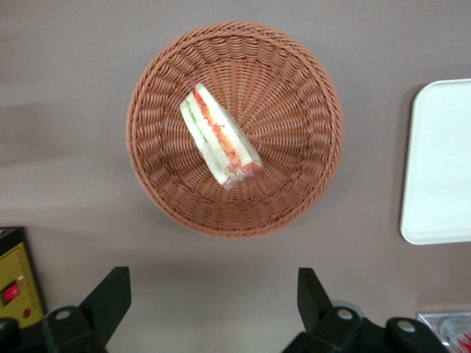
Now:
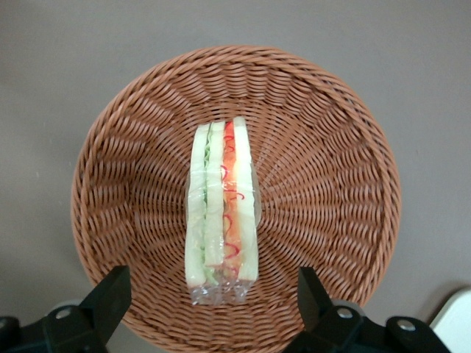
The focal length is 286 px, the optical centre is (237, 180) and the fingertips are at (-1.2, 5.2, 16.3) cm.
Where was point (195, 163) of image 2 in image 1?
[190, 126]
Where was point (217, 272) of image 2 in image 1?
[231, 169]
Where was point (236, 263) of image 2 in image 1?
[237, 159]
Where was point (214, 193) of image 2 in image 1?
[208, 134]
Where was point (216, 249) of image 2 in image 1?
[223, 159]
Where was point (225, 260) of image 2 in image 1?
[231, 161]
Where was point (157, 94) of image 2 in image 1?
[146, 103]
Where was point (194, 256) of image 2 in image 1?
[215, 169]
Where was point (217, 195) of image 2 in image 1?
[210, 134]
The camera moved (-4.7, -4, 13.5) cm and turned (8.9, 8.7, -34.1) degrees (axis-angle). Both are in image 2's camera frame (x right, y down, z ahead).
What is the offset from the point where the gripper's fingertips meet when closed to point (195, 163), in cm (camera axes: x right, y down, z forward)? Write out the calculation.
In image 1: (190, 126)
Lens distortion: small
With the camera's turn undone = (190, 126) rotated by (-8.9, -8.7, 34.1) degrees = (174, 138)
Disparity in y = 138 - 163 = -25 px
Pixels from centre = 138 - 180 = -42 px
Depth = (focal length * move down - pixels from centre * move ahead) / disparity = (286 * (-4) - (-42) * 13.5) / (-25) = (-1144 - (-567)) / (-25) = -577 / (-25) = 23.1 cm
Right of the camera = (x - centre x) * depth / focal length = (195 - 237) * 23.1 / 286 = -3.4 cm
Down from the camera = (y - centre y) * depth / focal length = (163 - 180) * 23.1 / 286 = -1.4 cm
Offset = (right, down, depth) - fingertips = (-3.4, -1.4, 23.1) - (-1.2, 5.2, 16.3) = (-2.2, -6.6, 6.8) cm
Between the fingers? no
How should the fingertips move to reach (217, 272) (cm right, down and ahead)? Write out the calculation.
In image 1: (231, 169)
Lens distortion: small
With the camera's turn undone = (231, 169) rotated by (-8.9, -8.7, 34.1) degrees = (184, 197)
Disparity in y = 197 - 272 = -75 px
Pixels from centre = 197 - 180 = 17 px
Depth = (focal length * move down - pixels from centre * move ahead) / disparity = (286 * (-4) - 17 * 13.5) / (-75) = (-1144 - 229.5) / (-75) = -1373.5 / (-75) = 18.3 cm
Right of the camera = (x - centre x) * depth / focal length = (217 - 237) * 18.3 / 286 = -1.3 cm
Down from the camera = (y - centre y) * depth / focal length = (272 - 180) * 18.3 / 286 = 5.9 cm
Offset = (right, down, depth) - fingertips = (-1.3, 5.9, 18.3) - (-1.2, 5.2, 16.3) = (-0.1, 0.7, 2.0) cm
Between the fingers? no
